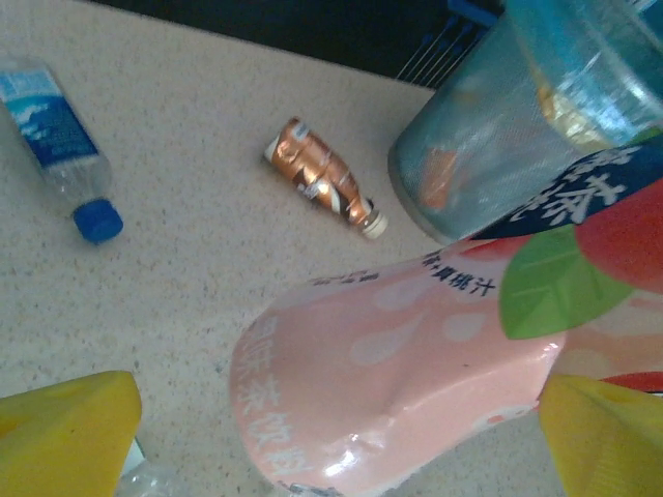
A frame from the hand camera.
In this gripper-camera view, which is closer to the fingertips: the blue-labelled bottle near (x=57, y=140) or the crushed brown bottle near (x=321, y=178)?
blue-labelled bottle
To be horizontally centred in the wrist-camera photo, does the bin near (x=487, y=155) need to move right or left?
left
